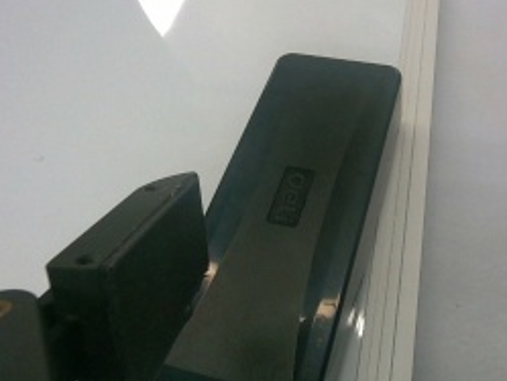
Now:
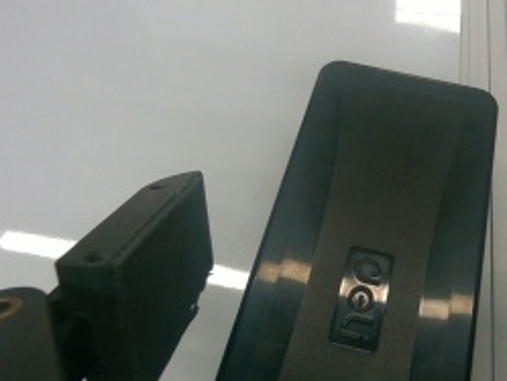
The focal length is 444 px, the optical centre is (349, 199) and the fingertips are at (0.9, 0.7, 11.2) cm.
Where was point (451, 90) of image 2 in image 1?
[366, 67]
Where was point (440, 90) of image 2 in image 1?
[359, 68]
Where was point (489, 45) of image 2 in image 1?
[423, 43]
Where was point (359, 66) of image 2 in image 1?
[304, 56]
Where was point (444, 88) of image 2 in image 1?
[362, 66]
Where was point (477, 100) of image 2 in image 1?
[385, 73]
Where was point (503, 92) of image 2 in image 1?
[429, 76]
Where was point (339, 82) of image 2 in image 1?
[287, 69]
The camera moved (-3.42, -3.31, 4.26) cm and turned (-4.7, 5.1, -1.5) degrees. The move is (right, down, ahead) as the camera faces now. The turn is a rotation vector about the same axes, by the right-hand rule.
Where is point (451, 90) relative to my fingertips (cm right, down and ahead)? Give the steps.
Same point in image 1: (366, 67)
Lens distortion: small
Without the rotation = (366, 67) rotated by (4.7, -5.1, 1.5) degrees = (330, 26)
Parallax in x = 330 − 451 = -121 px
Pixels from centre = 330 − 349 = -19 px
Depth = (focal length × move right − pixels from centre × move ahead) ÷ parallax = (444 × (-3.42) − (-19) × 4.26) ÷ (-121) = (-1518.48 − (-80.94)) ÷ (-121) = -1437.54 ÷ (-121) = 11.9 cm
Right of the camera = (x − centre x) × depth ÷ focal length = (451 − 349) × 11.9 ÷ 444 = 2.7 cm
Down from the camera = (y − centre y) × depth ÷ focal length = (90 − 199) × 11.9 ÷ 444 = -2.9 cm
From the fingertips = (right, down, depth) − fingertips = (2.7, -2.9, 11.9) − (0.9, 0.7, 11.2) = (1.8, -3.6, 0.7) cm
Between the fingers? no
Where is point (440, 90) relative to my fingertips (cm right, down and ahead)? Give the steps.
Same point in image 1: (359, 68)
Lens distortion: small
Without the rotation = (359, 68) rotated by (4.7, -5.1, 1.5) degrees = (323, 27)
Parallax in x = 323 − 440 = -117 px
Pixels from centre = 323 − 349 = -26 px
Depth = (focal length × move right − pixels from centre × move ahead) ÷ parallax = (444 × (-3.42) − (-26) × 4.26) ÷ (-117) = (-1518.48 − (-110.76)) ÷ (-117) = -1407.72 ÷ (-117) = 12.0 cm
Right of the camera = (x − centre x) × depth ÷ focal length = (440 − 349) × 12.0 ÷ 444 = 2.5 cm
Down from the camera = (y − centre y) × depth ÷ focal length = (90 − 199) × 12.0 ÷ 444 = -2.9 cm
From the fingertips = (right, down, depth) − fingertips = (2.5, -2.9, 12.0) − (0.9, 0.7, 11.2) = (1.6, -3.6, 0.8) cm
Between the fingers? no
